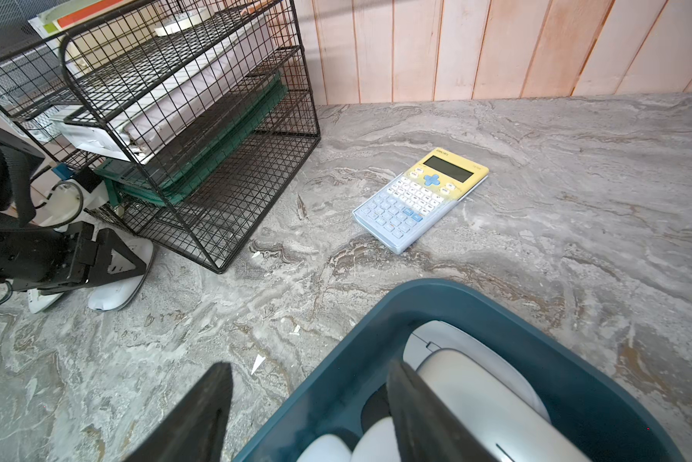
[request] Along the gripper's own up/down axis, how far is the dark teal storage box at pixel <597, 414> from the gripper's pointing line?
[reply] down by 73 millimeters
[request] Looking at the image, is the dark teal storage box at pixel <597, 414> situated on the gripper's left or right?
[reply] right
[request] At what distance from the camera does the dark teal storage box at pixel <597, 414> appear?
[reply] 154 millimeters
